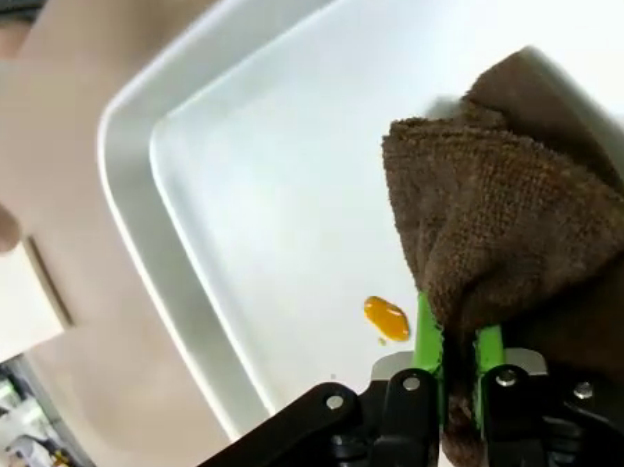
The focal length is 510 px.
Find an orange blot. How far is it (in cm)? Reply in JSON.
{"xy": [388, 316], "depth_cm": 19.9}
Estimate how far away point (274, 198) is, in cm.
21.5
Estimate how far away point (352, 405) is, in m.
0.093
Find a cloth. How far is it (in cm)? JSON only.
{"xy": [517, 220], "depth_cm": 11.5}
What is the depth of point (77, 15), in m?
0.266
